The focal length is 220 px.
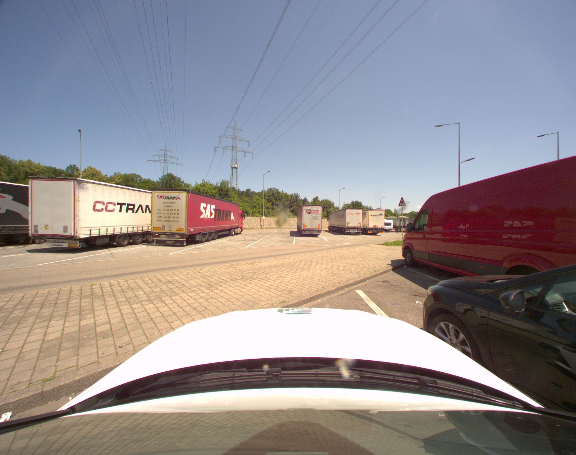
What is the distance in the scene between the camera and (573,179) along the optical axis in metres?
3.09

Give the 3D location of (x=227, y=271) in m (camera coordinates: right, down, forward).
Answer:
(-1.97, 1.37, 6.59)

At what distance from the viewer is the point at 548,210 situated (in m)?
3.37

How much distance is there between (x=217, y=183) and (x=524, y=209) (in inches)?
1844

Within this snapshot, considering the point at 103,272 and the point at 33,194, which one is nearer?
the point at 103,272

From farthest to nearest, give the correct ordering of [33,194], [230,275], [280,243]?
[280,243]
[33,194]
[230,275]

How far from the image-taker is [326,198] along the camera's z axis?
74491 millimetres

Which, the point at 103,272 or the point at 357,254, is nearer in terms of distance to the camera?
the point at 103,272

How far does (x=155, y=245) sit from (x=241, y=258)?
9.53 meters

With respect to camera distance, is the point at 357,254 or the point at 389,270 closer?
the point at 389,270

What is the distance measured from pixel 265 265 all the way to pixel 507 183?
21.1 feet

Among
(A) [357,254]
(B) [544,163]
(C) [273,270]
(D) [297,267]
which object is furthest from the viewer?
(A) [357,254]

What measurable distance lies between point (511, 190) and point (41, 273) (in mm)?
12851

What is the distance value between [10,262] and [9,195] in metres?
7.89

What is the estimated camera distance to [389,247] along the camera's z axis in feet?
44.3

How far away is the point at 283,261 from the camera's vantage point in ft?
28.0

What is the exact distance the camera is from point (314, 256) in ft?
32.3

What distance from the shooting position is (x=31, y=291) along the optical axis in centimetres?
456

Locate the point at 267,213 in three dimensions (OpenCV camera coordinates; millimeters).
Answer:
(-5971, -3027, 52512)

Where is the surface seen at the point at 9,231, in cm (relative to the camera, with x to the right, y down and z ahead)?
(-1775, 34, 1351)

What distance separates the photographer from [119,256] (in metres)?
11.3

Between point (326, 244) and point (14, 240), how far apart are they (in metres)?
22.3

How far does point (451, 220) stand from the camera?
565 centimetres
